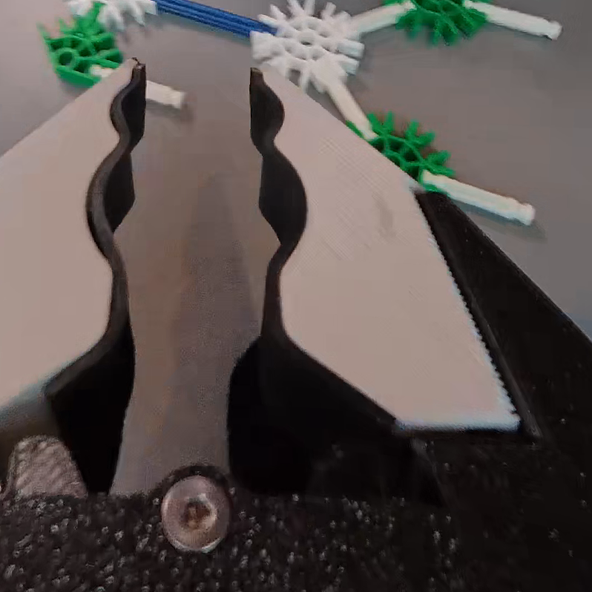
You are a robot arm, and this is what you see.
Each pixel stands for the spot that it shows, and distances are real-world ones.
### How far would I have to move to get from the spot at pixel column 340, row 291 to the spot at pixel column 371, row 406 in a straight line?
approx. 16 millimetres

### Which sits closer to the camera, the spot at pixel column 133, row 486 or the spot at pixel column 340, row 291, in this frame?
the spot at pixel column 340, row 291

### Tell me: the spot at pixel column 216, row 65 or the spot at pixel column 299, row 313, which is nearer the camera?
the spot at pixel column 299, row 313

### What depth would a depth sensor at the camera report for the spot at pixel column 371, row 406?
approx. 72 millimetres

